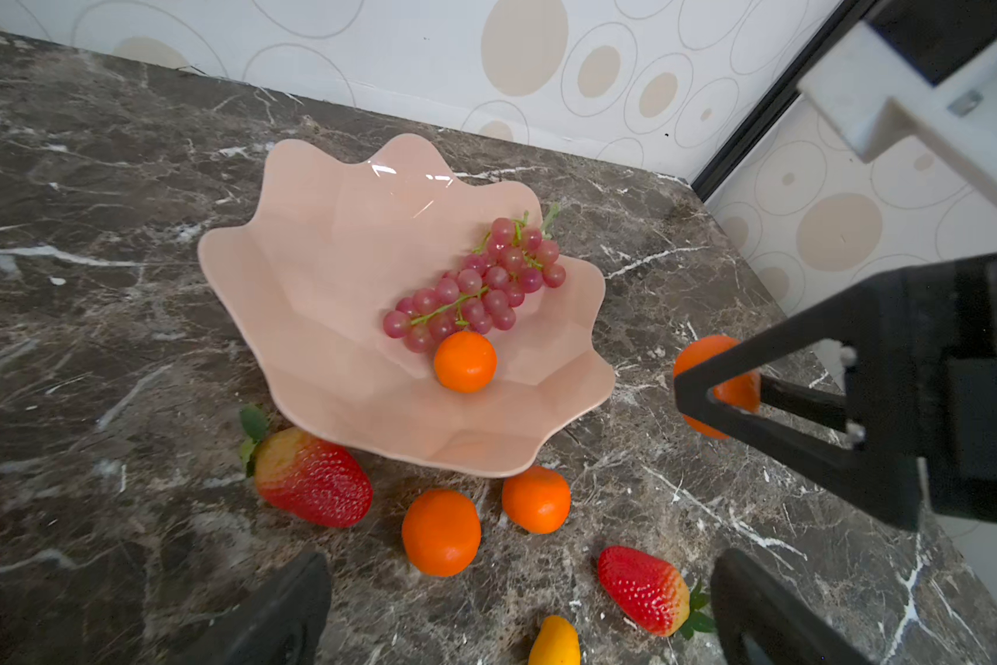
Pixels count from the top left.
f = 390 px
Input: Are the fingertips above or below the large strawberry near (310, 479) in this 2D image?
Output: Below
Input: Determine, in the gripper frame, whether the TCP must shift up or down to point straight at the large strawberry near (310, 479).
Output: Down
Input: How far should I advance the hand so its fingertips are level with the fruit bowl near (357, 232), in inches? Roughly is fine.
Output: 9 in
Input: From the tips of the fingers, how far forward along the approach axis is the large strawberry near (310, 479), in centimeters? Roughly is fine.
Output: 9 cm
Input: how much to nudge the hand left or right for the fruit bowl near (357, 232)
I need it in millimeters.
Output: Left by 117 mm
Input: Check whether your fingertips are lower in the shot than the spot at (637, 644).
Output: No
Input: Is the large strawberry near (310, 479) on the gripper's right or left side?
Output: Left
